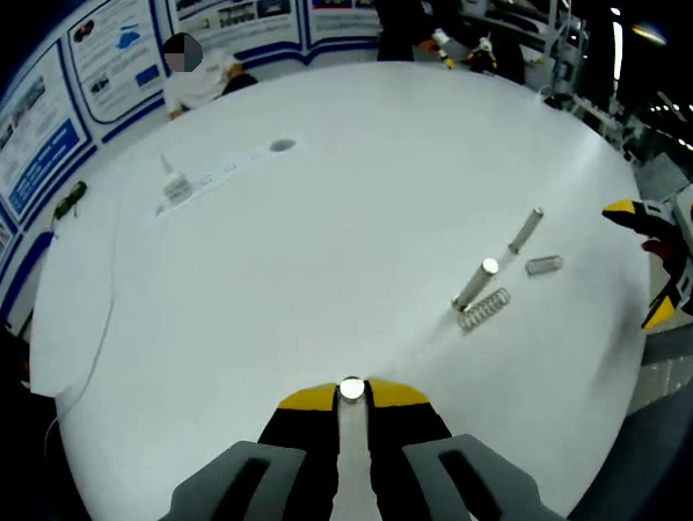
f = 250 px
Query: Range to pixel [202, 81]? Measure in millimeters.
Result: 996 mm, roughly.
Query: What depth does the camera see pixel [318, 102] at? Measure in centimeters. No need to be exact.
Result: Around 46 cm.
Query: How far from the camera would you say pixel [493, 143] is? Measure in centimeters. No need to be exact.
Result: The depth is 36 cm.
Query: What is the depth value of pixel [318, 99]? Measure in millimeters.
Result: Its depth is about 476 mm.
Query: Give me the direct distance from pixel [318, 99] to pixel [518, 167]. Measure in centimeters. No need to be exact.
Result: ~44 cm
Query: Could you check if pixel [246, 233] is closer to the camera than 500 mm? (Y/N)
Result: Y
